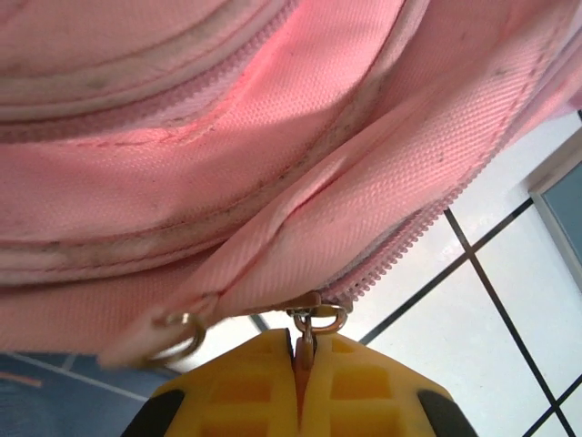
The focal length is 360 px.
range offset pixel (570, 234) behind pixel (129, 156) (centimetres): 6
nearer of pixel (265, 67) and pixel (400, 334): pixel (265, 67)
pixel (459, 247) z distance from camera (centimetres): 17
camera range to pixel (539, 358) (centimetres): 19
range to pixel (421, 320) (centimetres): 17
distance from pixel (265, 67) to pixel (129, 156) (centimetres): 6
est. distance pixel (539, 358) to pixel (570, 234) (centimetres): 7
